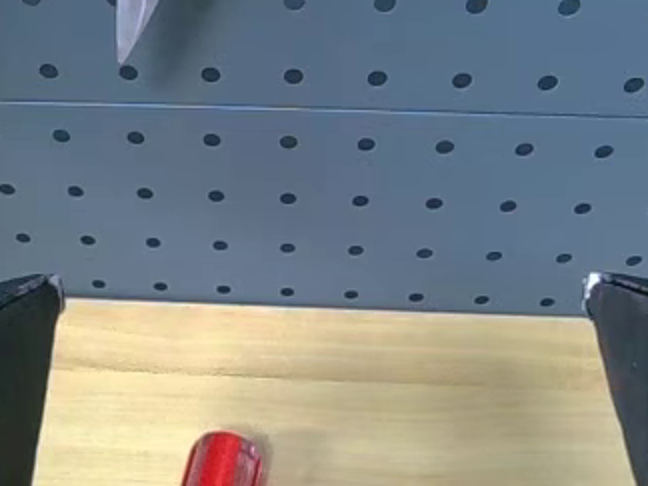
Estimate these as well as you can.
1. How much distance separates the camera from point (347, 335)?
286mm
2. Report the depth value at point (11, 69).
224mm
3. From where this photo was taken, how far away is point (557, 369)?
279mm
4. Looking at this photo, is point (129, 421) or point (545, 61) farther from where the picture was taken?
point (129, 421)
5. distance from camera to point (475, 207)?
264mm
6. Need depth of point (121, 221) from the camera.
275mm
